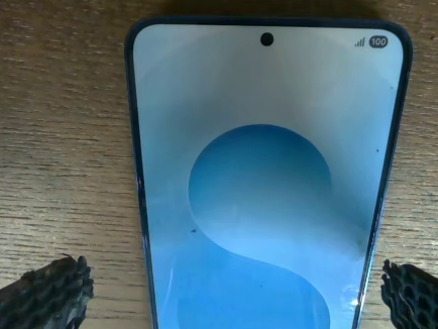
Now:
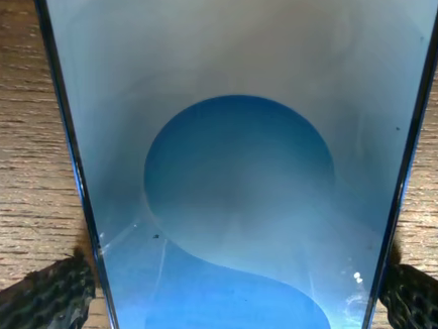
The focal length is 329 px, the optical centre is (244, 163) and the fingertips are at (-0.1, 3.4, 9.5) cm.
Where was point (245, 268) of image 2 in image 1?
[262, 259]
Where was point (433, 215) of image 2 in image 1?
[410, 220]
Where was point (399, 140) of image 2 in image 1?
[378, 159]
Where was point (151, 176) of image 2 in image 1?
[194, 183]
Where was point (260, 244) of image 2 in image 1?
[274, 239]
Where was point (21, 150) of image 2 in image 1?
[94, 162]
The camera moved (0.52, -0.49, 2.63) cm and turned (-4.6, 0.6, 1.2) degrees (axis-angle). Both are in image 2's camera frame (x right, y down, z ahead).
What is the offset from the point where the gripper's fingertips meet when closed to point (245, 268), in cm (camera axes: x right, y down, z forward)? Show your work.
Same point in image 1: (262, 259)
Lens distortion: small
Without the rotation = (262, 259) rotated by (4.6, -0.6, -1.2) degrees = (260, 231)
Parallax in y = 231 - 268 = -37 px
Pixels from centre = 231 - 163 = 68 px
Depth = (focal length * move down - pixels from centre * move ahead) / parallax = (329 * (-0.49) - 68 * 2.63) / (-37) = (-161.21 - 178.84) / (-37) = -340.05 / (-37) = 9.2 cm
Right of the camera = (x - centre x) * depth / focal length = (245 - 244) * 9.2 / 329 = 0.0 cm
Down from the camera = (y - centre y) * depth / focal length = (268 - 163) * 9.2 / 329 = 2.9 cm
From the fingertips = (right, down, depth) - fingertips = (0.0, 2.9, 9.2) - (-0.1, 3.4, 9.5) = (0.1, -0.5, -0.3) cm
Would the fingertips close on that exact spot? yes
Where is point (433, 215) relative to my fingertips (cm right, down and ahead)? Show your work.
Same point in image 1: (410, 220)
Lens distortion: small
Without the rotation = (410, 220) rotated by (4.6, -0.6, -1.2) degrees = (405, 190)
Parallax in x = 405 - 433 = -28 px
Pixels from centre = 405 - 244 = 161 px
Depth = (focal length * move right - pixels from centre * move ahead) / parallax = (329 * 0.52 - 161 * 2.63) / (-28) = (171.08 - 423.43) / (-28) = -252.35 / (-28) = 9.0 cm
Right of the camera = (x - centre x) * depth / focal length = (433 - 244) * 9.0 / 329 = 5.2 cm
Down from the camera = (y - centre y) * depth / focal length = (215 - 163) * 9.0 / 329 = 1.4 cm
From the fingertips = (right, down, depth) - fingertips = (5.2, 1.4, 9.0) - (-0.1, 3.4, 9.5) = (5.3, -2.0, -0.5) cm
Would the fingertips close on that exact spot? no
